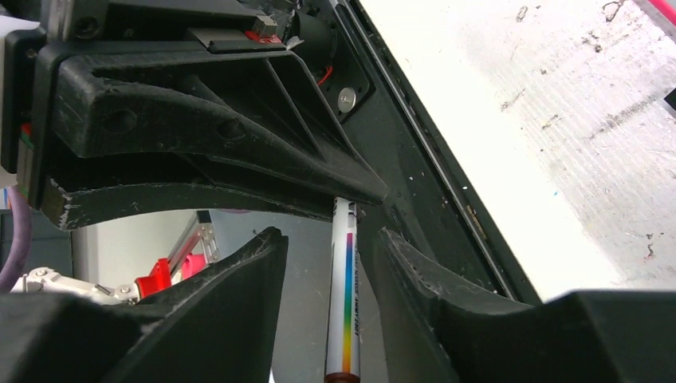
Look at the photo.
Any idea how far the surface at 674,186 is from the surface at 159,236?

I'd say 97.1 inches.

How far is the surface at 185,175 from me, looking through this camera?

I'd estimate 4.8 inches.

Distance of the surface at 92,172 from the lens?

Its depth is about 4.1 inches.

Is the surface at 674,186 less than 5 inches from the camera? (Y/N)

N

